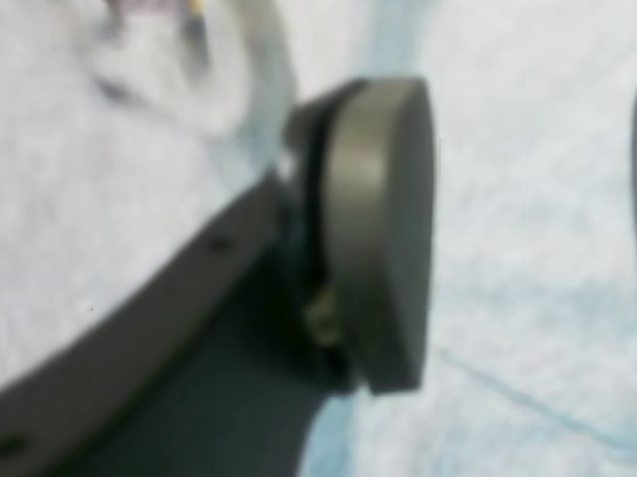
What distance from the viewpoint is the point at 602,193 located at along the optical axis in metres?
0.208

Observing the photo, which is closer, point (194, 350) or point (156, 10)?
point (194, 350)

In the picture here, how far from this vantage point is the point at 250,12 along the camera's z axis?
0.766 ft

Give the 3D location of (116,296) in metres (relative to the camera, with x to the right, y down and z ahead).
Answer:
(-0.050, 0.015, 0.219)

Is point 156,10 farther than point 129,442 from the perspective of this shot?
Yes

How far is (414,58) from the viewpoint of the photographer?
0.224 meters

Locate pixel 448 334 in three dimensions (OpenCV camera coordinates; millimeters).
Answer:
(36, 27, 205)

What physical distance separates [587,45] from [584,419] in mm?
114

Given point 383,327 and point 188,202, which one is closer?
point 383,327

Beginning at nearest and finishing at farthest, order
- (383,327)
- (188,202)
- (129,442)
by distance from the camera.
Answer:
(129,442)
(383,327)
(188,202)

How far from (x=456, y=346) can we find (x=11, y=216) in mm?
124

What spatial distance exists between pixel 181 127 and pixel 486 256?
94 millimetres

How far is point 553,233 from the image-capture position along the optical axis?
208mm

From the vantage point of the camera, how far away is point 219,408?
0.079m

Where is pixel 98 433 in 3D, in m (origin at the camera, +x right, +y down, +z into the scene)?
(-0.016, 0.015, 0.064)

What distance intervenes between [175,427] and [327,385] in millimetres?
33

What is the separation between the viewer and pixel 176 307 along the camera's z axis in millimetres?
80

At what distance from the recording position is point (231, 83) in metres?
0.229

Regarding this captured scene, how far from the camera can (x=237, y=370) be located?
82mm

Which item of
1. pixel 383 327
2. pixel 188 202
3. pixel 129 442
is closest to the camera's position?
pixel 129 442

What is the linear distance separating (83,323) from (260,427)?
0.141 metres

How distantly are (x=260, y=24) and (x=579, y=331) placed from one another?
13.1 cm

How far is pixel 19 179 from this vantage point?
0.754 ft
